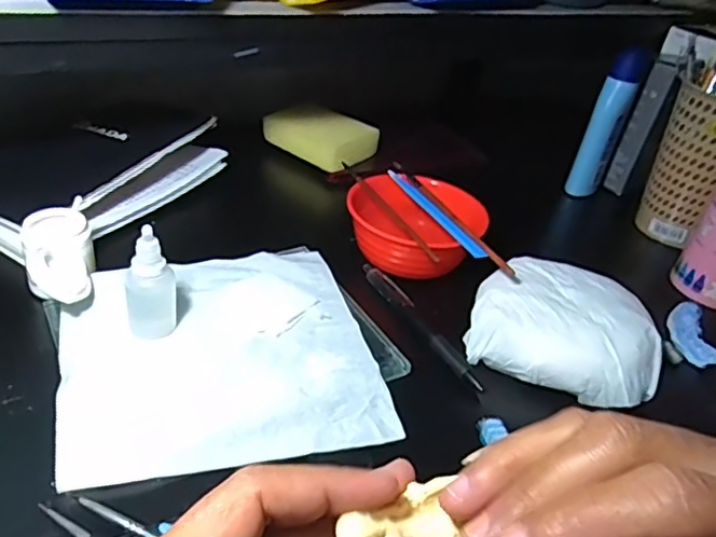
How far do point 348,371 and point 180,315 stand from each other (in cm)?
11.9

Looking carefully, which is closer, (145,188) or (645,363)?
(645,363)

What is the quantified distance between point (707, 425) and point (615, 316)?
11.2 centimetres

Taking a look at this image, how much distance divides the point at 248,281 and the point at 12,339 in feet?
0.518

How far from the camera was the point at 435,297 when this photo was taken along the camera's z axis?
464mm

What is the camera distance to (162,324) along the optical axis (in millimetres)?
389

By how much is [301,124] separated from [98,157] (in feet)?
0.689

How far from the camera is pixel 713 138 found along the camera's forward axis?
542mm

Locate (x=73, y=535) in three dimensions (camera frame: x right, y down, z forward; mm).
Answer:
(-124, 117, 264)

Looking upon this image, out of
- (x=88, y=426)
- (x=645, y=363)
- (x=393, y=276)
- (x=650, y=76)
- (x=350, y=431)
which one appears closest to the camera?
(x=88, y=426)

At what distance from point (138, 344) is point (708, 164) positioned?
493 mm

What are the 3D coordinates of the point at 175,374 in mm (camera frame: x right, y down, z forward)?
(-111, 64, 369)

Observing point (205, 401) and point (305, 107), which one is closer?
point (205, 401)

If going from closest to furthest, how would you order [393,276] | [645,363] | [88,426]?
[88,426] → [645,363] → [393,276]

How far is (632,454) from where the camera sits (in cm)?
18.1

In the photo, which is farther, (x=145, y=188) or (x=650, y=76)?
(x=650, y=76)

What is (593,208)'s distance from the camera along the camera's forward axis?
71.0 centimetres

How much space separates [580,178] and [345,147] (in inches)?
9.90

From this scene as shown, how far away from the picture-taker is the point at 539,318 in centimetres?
41.4

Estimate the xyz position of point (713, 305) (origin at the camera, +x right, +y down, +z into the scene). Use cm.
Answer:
(29.2, 3.1, 52.8)

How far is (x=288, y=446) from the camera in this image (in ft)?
1.129

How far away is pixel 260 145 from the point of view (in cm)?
65.0

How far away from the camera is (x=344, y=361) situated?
1.296 feet
